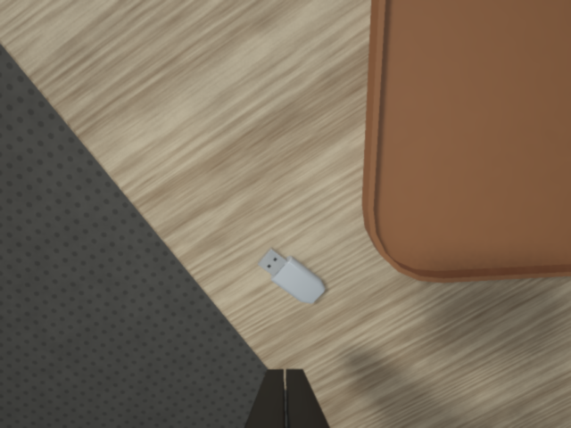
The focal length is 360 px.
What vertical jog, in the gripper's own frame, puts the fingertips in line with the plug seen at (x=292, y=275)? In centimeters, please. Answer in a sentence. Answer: In gripper coordinates, the vertical delta from the gripper's pointing axis to the plug seen at (x=292, y=275) is 1.0 cm up.
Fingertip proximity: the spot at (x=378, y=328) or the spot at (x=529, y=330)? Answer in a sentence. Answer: Out of the spot at (x=378, y=328) and the spot at (x=529, y=330), the TCP is closer to the spot at (x=378, y=328).
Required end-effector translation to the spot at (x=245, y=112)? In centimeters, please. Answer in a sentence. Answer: In the end effector's own frame, reaching the spot at (x=245, y=112) takes a move of 1.8 cm left, 9.9 cm up and 7.2 cm forward.
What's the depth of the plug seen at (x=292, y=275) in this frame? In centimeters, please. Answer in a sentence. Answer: Along the camera's viewing axis, the plug seen at (x=292, y=275) is 20.3 cm out.
